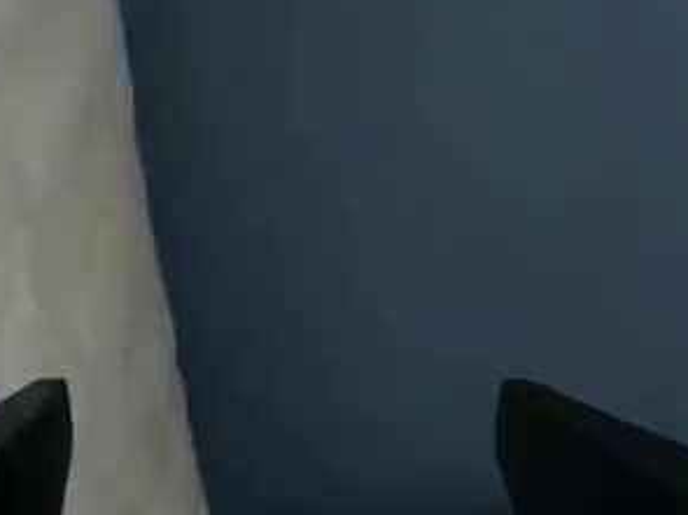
is the camera less than 200 mm away from the surface at (61, 252)
Answer yes or no. Answer: Yes
Quick check: how far is the surface at (1, 54) from the surface at (399, 159) in mm? Answer: Approx. 94 mm
Give me the range from the camera to the surface at (271, 420). Answer in mm. Answer: Approx. 163 mm
how far away is the surface at (553, 122) from the camera in this shot
Answer in mm. Answer: Approx. 181 mm
What's the distance to the surface at (1, 54) from the camera position in mm? Answer: Approx. 165 mm
